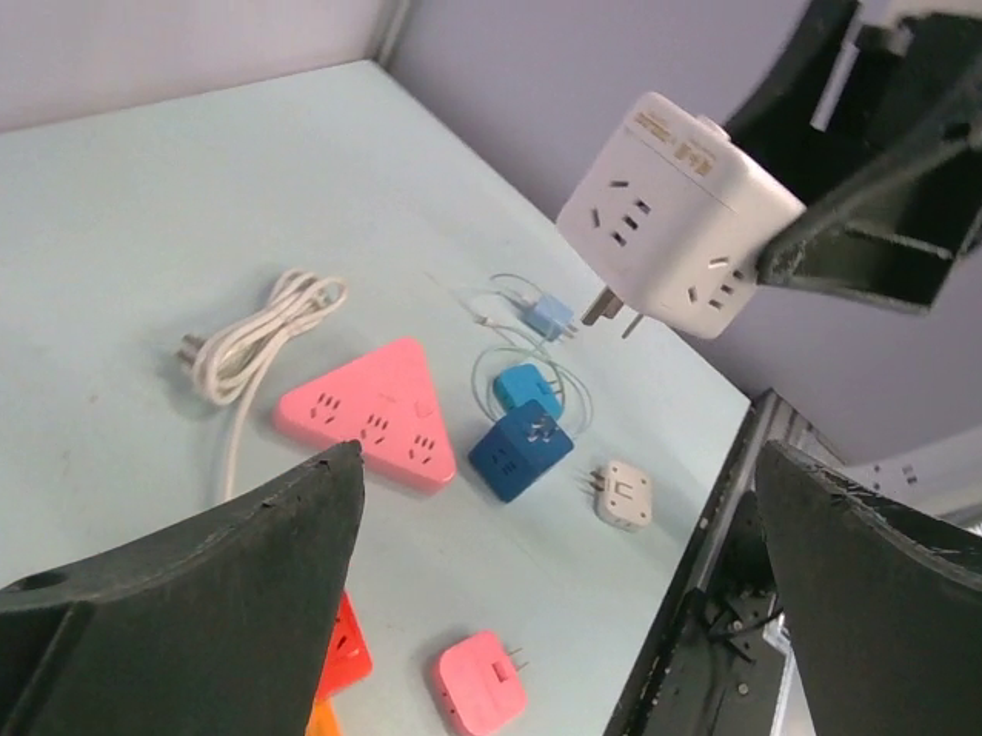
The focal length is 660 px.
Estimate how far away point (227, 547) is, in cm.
8.8
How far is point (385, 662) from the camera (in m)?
0.471
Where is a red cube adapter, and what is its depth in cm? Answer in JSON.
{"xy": [477, 684], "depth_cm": 48.1}
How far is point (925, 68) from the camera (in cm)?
25.0
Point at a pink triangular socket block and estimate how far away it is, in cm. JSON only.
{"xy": [368, 401], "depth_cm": 54.7}
